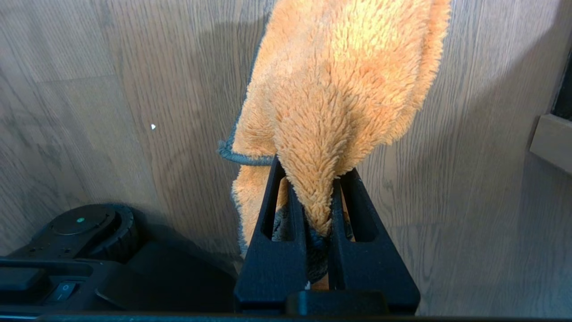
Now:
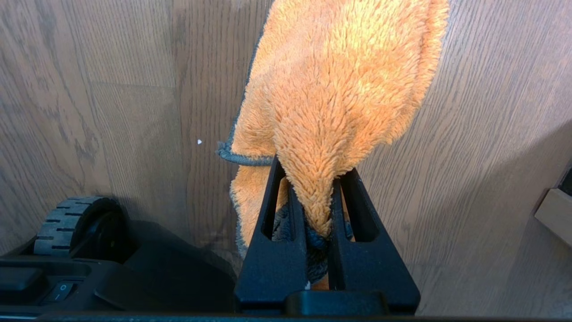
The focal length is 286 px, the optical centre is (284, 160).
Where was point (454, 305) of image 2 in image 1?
[463, 265]
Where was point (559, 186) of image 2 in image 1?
[552, 110]
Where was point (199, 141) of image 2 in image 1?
[152, 126]
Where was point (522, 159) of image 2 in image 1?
[501, 87]
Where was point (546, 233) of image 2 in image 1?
[549, 168]
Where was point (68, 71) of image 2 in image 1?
[12, 76]
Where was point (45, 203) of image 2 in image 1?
[26, 213]
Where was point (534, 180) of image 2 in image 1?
[521, 108]
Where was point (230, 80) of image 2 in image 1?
[166, 56]
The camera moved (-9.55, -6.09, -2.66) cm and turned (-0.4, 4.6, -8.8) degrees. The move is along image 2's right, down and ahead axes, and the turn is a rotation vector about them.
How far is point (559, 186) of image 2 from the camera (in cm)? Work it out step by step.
In image 1: (552, 110)
Lens distortion: too large to triangulate
Estimated depth ≈ 46.6 cm
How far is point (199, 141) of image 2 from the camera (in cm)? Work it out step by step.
In image 1: (152, 126)
Lens distortion: small
With the camera's turn undone = (152, 126) rotated by (0.4, -4.6, 8.8) degrees = (130, 100)
Disparity in x = 130 - 199 = -69 px
Pixels from centre = 130 - 284 = -154 px
Depth = (focal length × move right - pixels from centre × move ahead) / disparity = (286 × (-9.55) - (-154) × (-2.66)) / (-69) = (-2731.3 - 409.64) / (-69) = -3140.94 / (-69) = 45.5 cm
